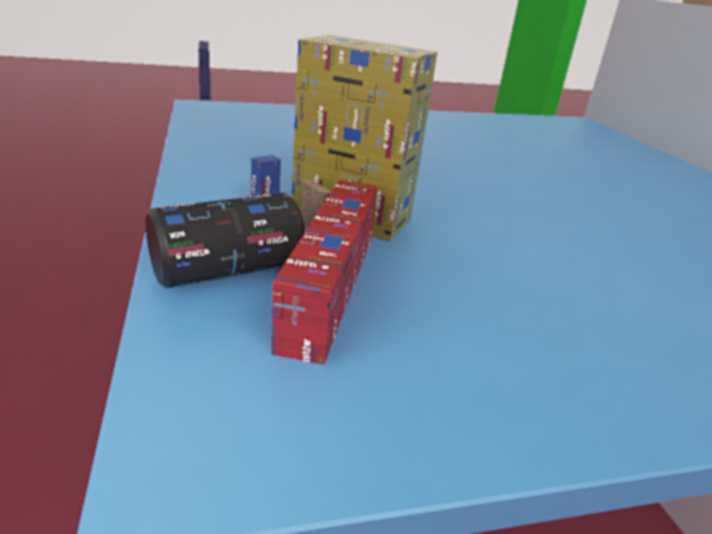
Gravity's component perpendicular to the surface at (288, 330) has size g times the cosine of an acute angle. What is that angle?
90°
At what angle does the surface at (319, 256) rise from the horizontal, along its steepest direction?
0°
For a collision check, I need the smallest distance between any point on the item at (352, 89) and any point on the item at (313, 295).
0.4 in
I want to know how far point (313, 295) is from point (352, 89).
9.7 in
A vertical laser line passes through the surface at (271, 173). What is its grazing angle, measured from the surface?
0°
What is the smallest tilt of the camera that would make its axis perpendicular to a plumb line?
29°
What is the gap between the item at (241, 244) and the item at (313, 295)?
0.4 in
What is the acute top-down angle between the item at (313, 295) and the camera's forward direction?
7°
